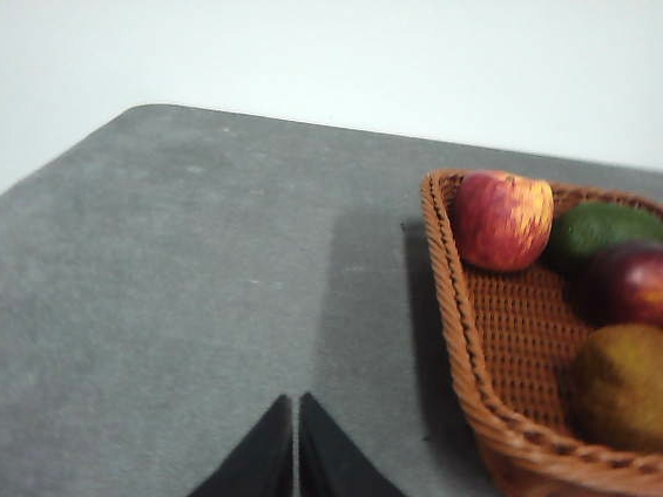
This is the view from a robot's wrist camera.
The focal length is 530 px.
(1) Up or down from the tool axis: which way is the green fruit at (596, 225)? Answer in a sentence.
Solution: Move the gripper down.
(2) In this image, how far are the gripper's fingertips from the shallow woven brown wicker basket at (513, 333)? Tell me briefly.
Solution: approx 25.4 cm
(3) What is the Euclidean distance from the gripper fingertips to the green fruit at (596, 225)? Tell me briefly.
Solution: 33.8 cm.
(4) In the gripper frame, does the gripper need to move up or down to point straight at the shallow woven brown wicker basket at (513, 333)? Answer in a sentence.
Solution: Go down.
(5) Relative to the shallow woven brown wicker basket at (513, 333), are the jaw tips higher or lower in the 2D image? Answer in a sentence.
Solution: The jaw tips are lower in the 2D image.
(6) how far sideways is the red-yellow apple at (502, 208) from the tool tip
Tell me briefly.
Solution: 13.8 cm right.
